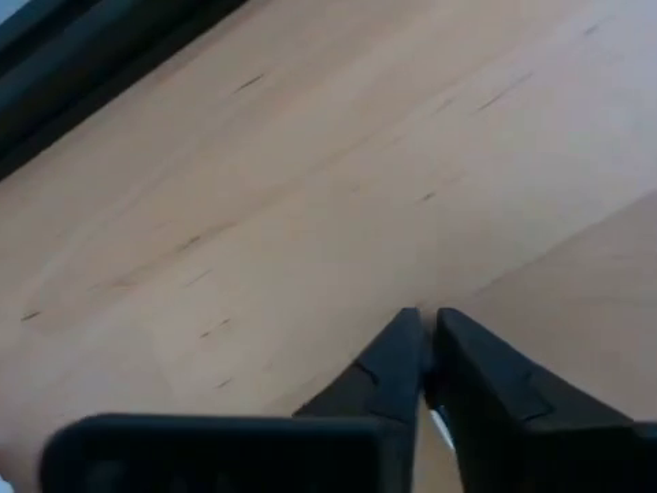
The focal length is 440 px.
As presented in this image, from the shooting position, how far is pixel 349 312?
9.5cm

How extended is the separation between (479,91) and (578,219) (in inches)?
1.33

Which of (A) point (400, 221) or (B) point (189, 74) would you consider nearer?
(A) point (400, 221)

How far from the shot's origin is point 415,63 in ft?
0.309

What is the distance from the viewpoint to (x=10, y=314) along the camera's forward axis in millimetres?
124

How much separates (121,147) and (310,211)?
52 millimetres

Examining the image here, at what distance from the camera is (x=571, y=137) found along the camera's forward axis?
0.267 feet

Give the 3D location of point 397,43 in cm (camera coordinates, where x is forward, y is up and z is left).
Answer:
(9.5, 4.4, -1.5)

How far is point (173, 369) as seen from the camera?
116mm

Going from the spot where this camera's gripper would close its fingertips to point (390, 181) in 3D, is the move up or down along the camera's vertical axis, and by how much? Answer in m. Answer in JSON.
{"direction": "up", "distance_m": 0.033}

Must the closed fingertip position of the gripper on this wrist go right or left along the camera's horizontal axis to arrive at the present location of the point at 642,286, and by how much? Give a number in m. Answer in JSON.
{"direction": "right", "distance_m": 0.035}

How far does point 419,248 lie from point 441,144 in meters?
0.021

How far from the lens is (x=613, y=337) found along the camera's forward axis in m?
0.075

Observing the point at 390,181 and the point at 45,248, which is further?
the point at 45,248

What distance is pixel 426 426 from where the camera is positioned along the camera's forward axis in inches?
3.36

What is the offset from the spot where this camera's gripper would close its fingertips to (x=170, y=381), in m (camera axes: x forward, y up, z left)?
(0.009, -0.014, 0.061)

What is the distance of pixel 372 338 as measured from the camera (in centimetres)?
9.2

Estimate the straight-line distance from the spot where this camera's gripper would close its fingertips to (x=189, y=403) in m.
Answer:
0.059

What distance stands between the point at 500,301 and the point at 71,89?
113mm

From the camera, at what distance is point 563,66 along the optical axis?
0.086 meters

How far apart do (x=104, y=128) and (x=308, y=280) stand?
65mm

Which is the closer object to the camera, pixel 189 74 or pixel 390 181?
pixel 390 181

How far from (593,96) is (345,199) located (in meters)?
0.055

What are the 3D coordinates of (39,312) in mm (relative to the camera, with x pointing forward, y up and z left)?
(123, -17, 75)

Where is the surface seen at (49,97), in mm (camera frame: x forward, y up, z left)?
(117, 37, 68)
